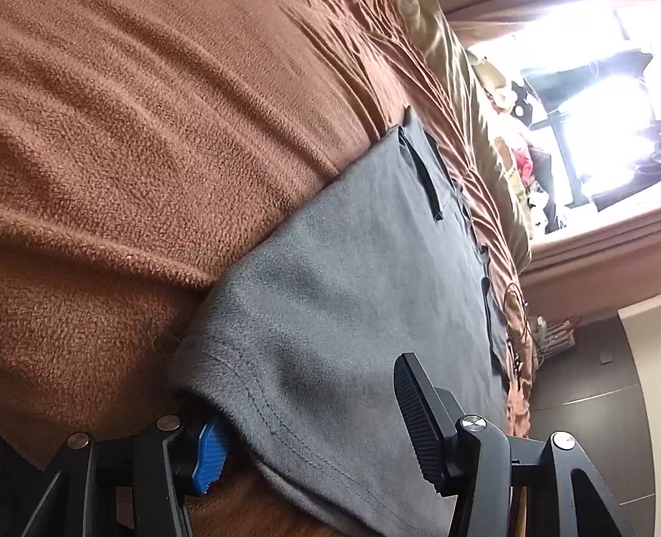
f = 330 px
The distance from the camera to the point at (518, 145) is 155.2 centimetres.
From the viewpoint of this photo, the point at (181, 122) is 11.8 centimetres away.
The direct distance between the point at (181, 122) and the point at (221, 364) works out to 10.0 centimetres.
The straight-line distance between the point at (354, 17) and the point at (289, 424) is 68.1 centimetres.
